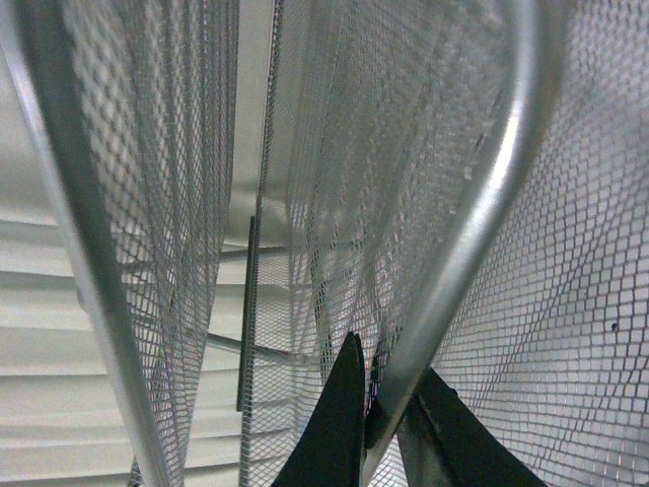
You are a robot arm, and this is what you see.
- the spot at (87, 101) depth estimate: 8.1 centimeters
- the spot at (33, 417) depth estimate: 57.9 centimeters
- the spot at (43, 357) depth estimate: 50.4 centimeters
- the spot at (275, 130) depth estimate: 36.0 centimeters
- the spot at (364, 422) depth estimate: 7.3 centimeters
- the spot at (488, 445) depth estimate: 6.5 centimeters
